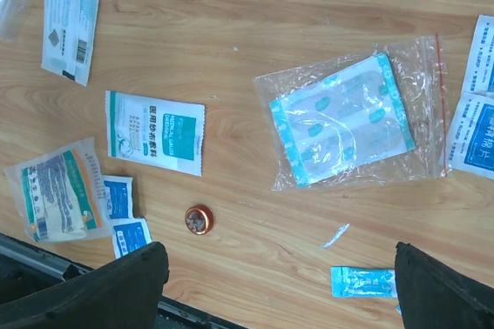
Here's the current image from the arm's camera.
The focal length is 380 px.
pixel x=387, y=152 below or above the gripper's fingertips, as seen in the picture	above
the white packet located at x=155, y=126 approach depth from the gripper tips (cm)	17.5
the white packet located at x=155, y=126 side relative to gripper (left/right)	left
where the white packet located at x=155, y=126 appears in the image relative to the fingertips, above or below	above
